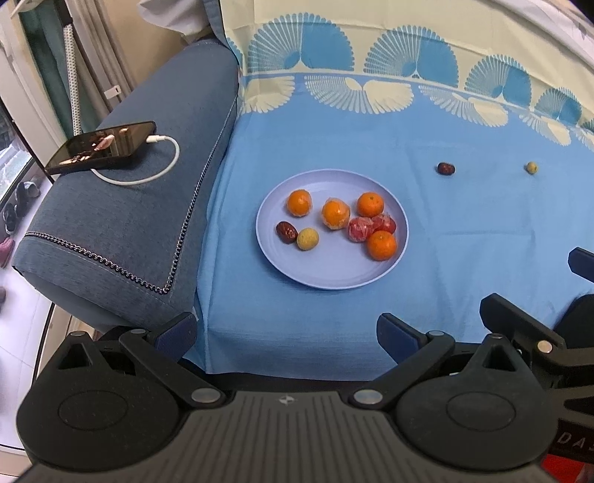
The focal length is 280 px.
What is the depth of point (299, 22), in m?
0.500
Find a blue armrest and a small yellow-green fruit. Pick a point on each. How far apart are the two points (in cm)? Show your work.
Blue armrest: pixel (112, 253), depth ≈ 22.6 cm
Small yellow-green fruit: pixel (308, 237), depth ≈ 34.4 cm
Gap across the image ≈ 19.5 cm
Depth gap = 34.4 − 22.6 = 11.8 cm
Total distance = √(gap across the image² + depth gap²) = √(19.5² + 11.8²) = 22.8 cm
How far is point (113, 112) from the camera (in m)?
0.347
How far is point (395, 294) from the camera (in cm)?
31.2
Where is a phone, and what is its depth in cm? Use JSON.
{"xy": [110, 146], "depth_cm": 26.4}
